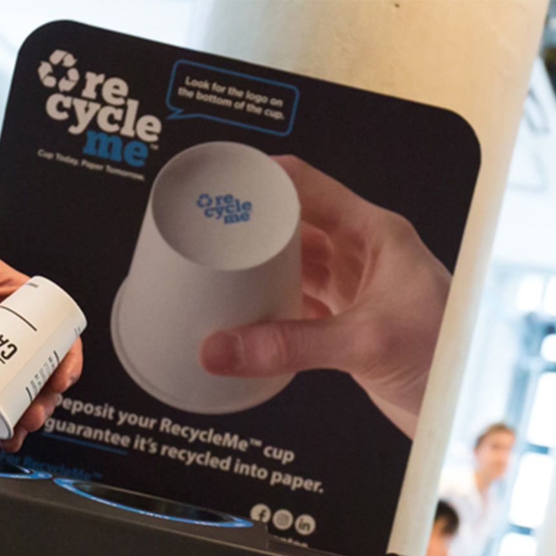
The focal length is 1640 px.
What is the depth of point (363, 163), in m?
1.285
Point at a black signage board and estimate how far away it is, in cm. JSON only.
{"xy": [180, 291], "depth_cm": 129.4}
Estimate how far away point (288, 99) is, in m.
1.276
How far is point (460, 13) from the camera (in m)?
1.388
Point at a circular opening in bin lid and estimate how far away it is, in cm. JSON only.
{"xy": [149, 505], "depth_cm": 116.2}
